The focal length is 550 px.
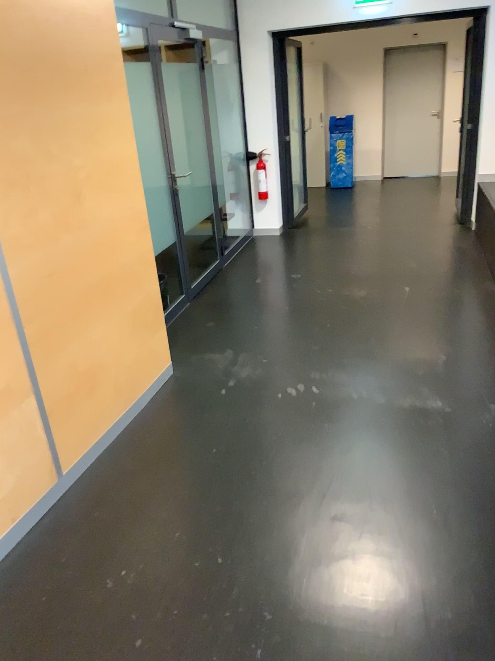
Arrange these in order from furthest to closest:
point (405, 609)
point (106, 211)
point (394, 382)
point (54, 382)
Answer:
1. point (394, 382)
2. point (106, 211)
3. point (54, 382)
4. point (405, 609)

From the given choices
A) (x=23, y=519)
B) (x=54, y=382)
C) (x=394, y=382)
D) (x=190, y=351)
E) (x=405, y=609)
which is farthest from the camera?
(x=190, y=351)

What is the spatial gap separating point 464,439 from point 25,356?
1898mm

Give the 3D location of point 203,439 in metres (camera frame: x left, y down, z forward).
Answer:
(0.21, 0.56, 2.65)

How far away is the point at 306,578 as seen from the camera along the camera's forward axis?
177cm

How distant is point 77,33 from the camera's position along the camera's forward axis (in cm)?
234

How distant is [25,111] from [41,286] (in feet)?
2.13

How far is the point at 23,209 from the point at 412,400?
2.04m

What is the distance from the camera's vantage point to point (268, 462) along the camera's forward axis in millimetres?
2418

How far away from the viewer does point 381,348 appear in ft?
11.2

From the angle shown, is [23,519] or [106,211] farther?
[106,211]

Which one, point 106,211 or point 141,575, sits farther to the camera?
point 106,211

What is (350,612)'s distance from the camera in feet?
5.38

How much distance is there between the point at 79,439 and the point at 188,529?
2.29 feet

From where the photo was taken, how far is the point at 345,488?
87.0 inches

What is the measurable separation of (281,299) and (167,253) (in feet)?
3.33

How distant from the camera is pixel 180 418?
2859 mm

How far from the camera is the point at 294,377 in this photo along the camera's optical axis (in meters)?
3.19

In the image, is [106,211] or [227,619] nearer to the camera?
[227,619]

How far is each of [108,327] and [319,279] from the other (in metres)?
2.47

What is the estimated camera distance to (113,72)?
2.60m

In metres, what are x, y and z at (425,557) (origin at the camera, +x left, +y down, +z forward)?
(-0.60, 0.78, 1.83)

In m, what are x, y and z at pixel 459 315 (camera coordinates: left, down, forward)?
(-1.47, -0.06, 3.79)
